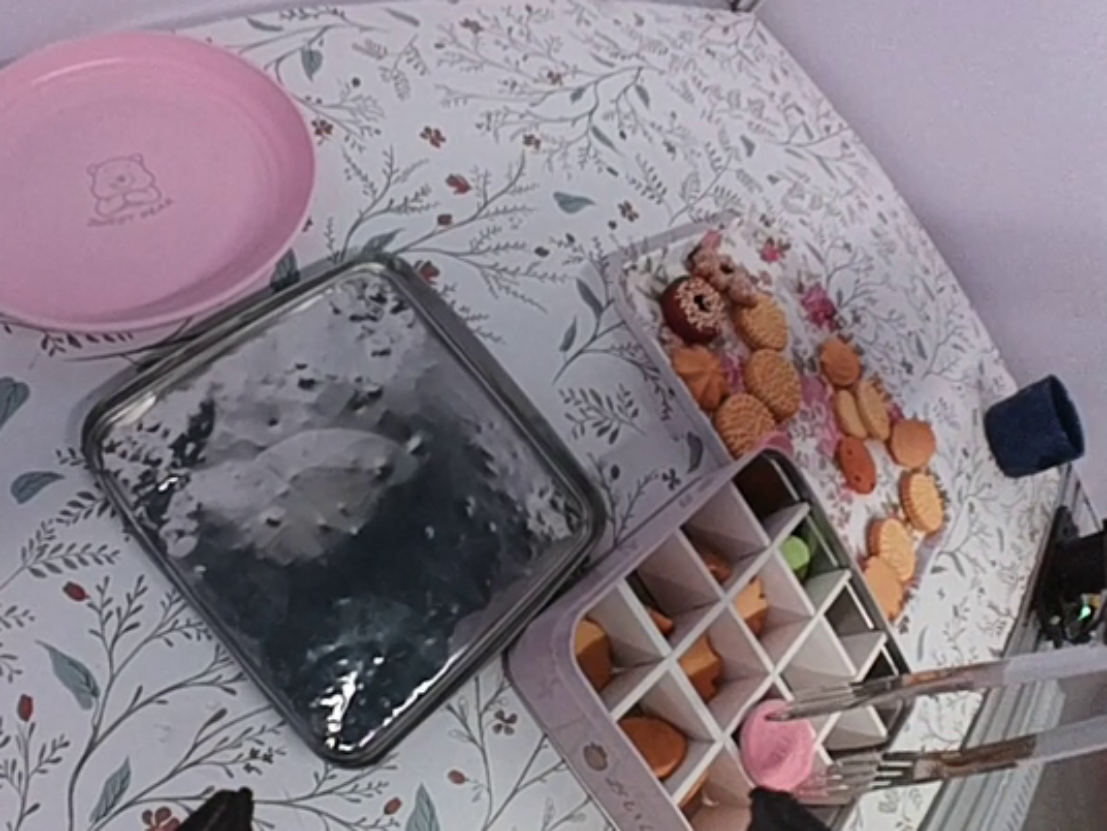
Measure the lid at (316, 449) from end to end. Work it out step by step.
Actual span ~ 19.1 cm
Edges: (215, 326), (484, 655)
Span in pixels = sqrt((484 - 215)**2 + (655 - 326)**2) = 425 px
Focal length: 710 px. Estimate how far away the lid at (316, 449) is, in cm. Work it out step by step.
Distance = focal length * actual span / span in pixels = 710 * 19.1 / 425 = 31.9 cm
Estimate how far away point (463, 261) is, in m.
0.38
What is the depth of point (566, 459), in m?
0.35
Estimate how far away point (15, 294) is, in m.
0.25
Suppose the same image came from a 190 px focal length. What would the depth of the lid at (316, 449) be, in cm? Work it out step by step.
Distance = focal length * actual span / span in pixels = 190 * 19.1 / 425 = 8.5 cm
